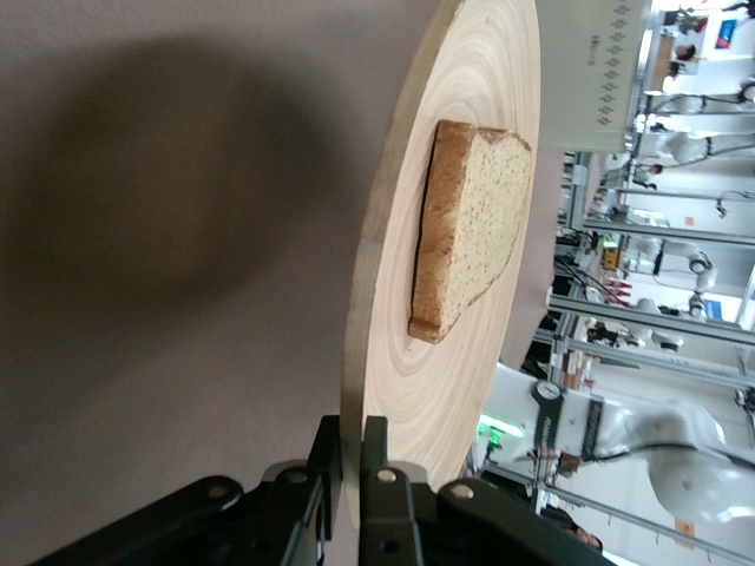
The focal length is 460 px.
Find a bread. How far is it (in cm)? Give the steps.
Location: (472, 225)
Edge pixels: (454, 324), (488, 128)
Span in pixels = sqrt((488 - 454)^2 + (324 - 128)^2) = 199 px
Real span: about 10.1 cm
Depth = focal length * real span / span in pixels = 460 * 10.1 / 199 = 23.3 cm
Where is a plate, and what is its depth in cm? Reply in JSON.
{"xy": [472, 342], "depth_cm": 34.1}
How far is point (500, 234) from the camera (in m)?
0.282
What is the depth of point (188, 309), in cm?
24.0
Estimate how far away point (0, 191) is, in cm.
15.9
